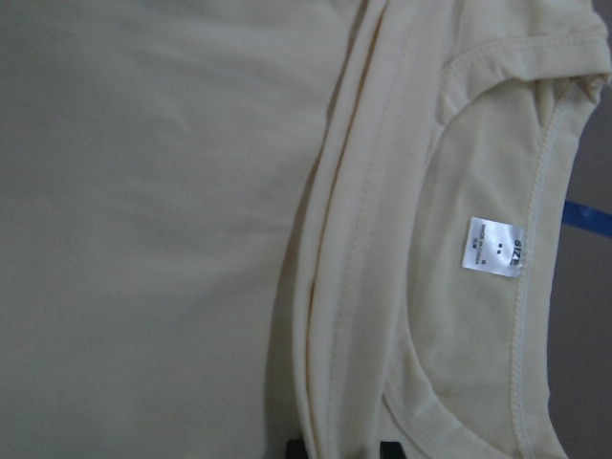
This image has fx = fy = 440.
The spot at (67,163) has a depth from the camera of 147 millimetres.
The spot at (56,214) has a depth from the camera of 146 millimetres.
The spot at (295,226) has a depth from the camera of 163 millimetres.
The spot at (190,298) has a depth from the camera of 153 millimetres.
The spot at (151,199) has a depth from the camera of 152 millimetres.
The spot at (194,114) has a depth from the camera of 156 millimetres.
